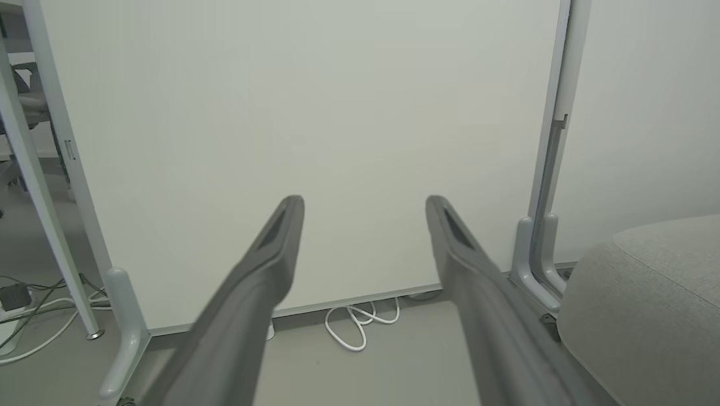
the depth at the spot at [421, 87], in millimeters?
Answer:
Approx. 645 millimeters.
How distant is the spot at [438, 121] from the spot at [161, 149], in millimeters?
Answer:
Approx. 554 millimeters.
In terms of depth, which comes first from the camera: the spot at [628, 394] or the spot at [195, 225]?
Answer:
The spot at [628, 394].
